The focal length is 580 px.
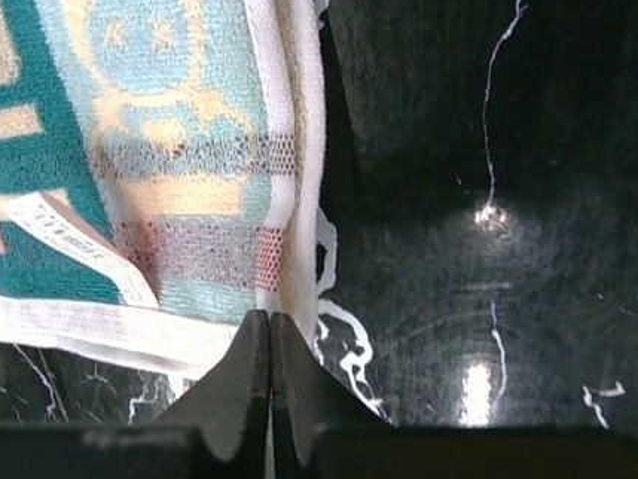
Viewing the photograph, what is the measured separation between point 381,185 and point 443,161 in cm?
1.8

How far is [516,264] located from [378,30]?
7.1cm

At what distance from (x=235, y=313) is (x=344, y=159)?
0.196 ft

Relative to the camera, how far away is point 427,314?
0.578ft

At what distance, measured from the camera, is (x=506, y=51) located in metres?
0.135

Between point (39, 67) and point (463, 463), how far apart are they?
0.539 ft

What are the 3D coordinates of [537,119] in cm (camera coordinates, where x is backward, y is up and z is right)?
(-14.1, 2.8, 5.1)

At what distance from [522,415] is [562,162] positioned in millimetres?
85

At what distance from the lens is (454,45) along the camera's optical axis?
0.451 feet

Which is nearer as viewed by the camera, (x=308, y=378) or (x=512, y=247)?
(x=308, y=378)

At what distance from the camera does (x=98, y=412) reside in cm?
24.7

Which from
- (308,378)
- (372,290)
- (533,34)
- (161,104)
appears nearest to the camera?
(308,378)

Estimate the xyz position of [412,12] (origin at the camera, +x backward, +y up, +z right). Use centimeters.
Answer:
(-13.6, 5.2, 2.1)

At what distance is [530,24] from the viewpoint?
0.131 metres

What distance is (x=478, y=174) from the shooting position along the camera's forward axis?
0.151 m

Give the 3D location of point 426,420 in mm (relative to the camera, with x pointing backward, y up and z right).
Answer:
(-197, -61, 36)

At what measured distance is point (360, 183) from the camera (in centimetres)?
16.1

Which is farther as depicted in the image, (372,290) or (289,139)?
(372,290)

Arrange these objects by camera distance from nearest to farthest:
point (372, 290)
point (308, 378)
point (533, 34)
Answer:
point (308, 378) < point (533, 34) < point (372, 290)

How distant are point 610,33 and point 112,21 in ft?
0.386

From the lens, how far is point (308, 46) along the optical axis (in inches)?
5.57

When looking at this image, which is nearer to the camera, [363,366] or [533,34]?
[533,34]

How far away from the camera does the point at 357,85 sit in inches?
5.82
